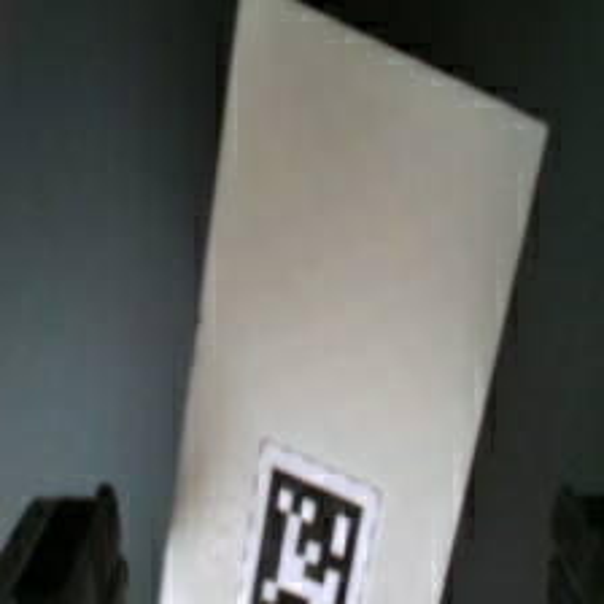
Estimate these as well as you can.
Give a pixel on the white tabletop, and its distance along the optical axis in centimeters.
I don't see the white tabletop anywhere in the frame.
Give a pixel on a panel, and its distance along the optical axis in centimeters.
(x=351, y=297), 9 centimeters
